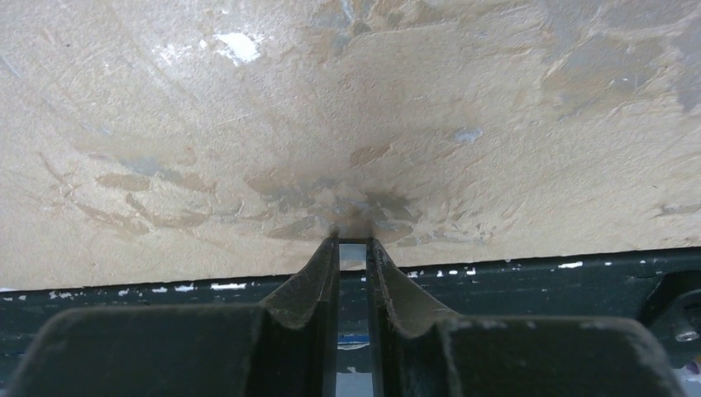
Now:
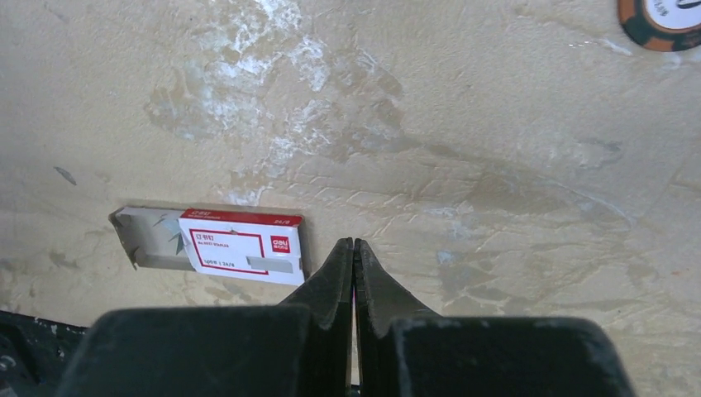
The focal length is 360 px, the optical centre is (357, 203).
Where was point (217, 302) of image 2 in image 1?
[132, 198]
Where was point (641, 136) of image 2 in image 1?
out of view
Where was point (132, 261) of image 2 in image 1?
out of view
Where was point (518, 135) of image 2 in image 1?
out of view
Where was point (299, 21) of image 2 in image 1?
out of view
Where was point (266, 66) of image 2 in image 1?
out of view
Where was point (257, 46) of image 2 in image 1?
out of view
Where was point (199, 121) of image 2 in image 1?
out of view
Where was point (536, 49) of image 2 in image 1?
out of view
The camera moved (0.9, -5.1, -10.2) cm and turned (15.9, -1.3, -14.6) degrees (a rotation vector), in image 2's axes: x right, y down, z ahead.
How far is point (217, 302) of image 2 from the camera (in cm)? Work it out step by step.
Same point in image 1: (132, 198)
Lens distortion: small
With the camera's turn undone = (132, 198) rotated by (-15.9, 1.3, 14.6) degrees = (136, 242)
Shift in x = 136 - 217 = -81 px
Pixels from centre = 136 - 357 = -221 px
Depth = (focal length * move right - pixels from centre * move ahead) / shift = (360 * 0.9 - (-221) * (-10.2)) / (-81) = (324 - 2254.2) / (-81) = -1930.2 / (-81) = 23.8 cm
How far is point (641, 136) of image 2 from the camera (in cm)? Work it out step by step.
Same point in image 1: out of view, so can't triangulate
Depth by eye: about 14.0 cm
